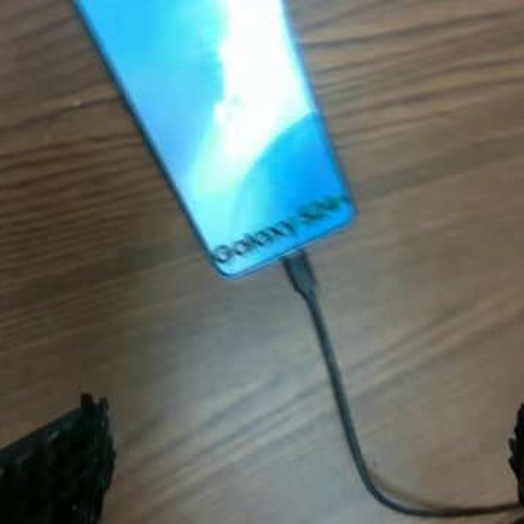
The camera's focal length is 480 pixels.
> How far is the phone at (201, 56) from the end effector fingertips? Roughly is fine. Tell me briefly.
Straight-line range from the fingertips to the phone: 161 mm.
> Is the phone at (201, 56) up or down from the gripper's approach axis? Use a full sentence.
To aim directly at the phone at (201, 56), the end effector must shift, in its own frame, up.
